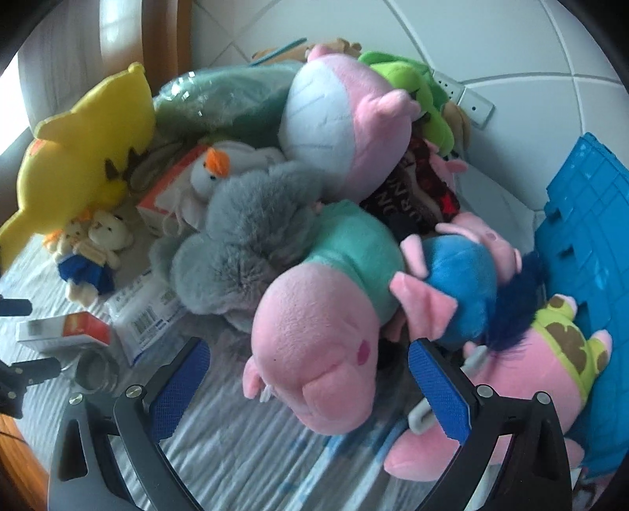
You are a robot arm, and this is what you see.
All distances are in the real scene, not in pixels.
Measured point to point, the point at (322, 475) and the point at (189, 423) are 11.7 cm apart.
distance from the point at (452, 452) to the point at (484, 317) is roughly 11.1 cm
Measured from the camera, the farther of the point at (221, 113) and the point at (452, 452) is the point at (221, 113).
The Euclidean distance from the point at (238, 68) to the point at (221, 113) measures 9.1 cm.
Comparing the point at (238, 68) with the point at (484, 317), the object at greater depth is the point at (238, 68).
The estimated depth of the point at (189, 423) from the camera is 15.1 cm.
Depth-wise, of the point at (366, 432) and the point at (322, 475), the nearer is the point at (322, 475).
